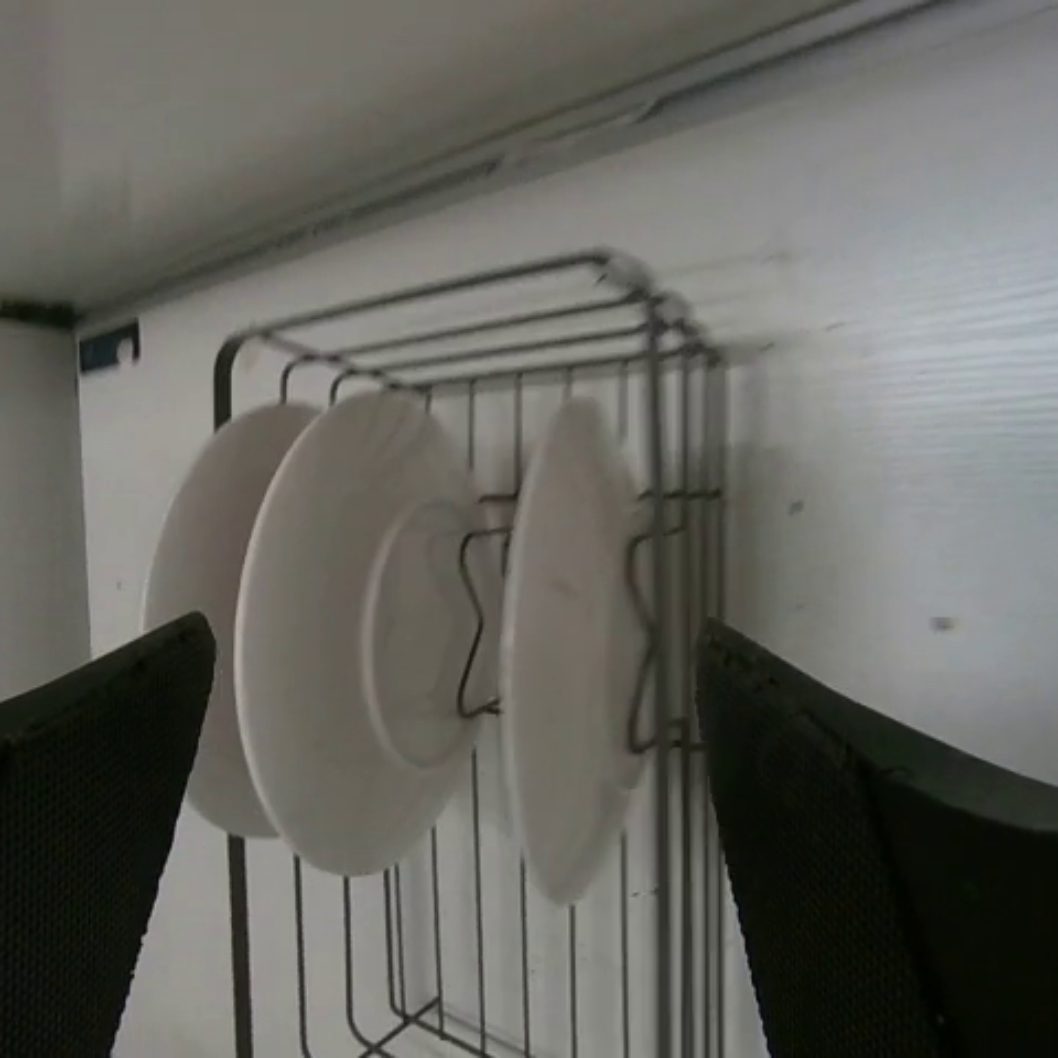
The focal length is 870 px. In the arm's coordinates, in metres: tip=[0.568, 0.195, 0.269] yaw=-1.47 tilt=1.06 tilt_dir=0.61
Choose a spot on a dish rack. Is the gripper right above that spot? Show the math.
Dish rack: at (439, 957)
Spot straight below the gripper: (885, 577)
Gap right in the picture: about -0.244 m
Gap up in the picture: about -0.237 m
Picture right, in the arm's axes = (cos(yaw), sin(yaw)) = (cos(-1.47), sin(-1.47)) = (0.101, -0.995)
Picture up, in the arm's axes = (-sin(yaw), cos(yaw)) = (0.995, 0.101)
Move = gap right * picture right + gap up * picture up = -0.244 * (0.101, -0.995) + (-0.237) * (0.995, 0.101) = (-0.260, 0.219) m
New position = tip + move = (0.568, 0.195) + (-0.260, 0.219) = (0.308, 0.414) m
Distance to move = sqrt((-0.260)^2 + 0.219^2) = 0.340 m
Lined up (within 0.02 m)? 0.340 >= 0.02, so no
